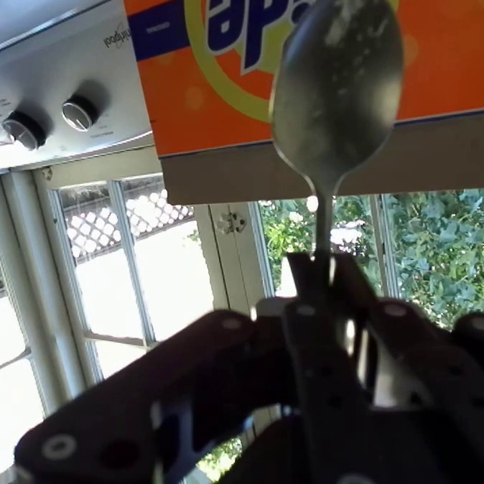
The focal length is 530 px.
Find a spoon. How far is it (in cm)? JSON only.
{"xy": [338, 82], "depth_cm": 14.1}
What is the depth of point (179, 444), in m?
0.103
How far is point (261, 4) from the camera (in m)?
0.295
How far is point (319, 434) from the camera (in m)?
0.078
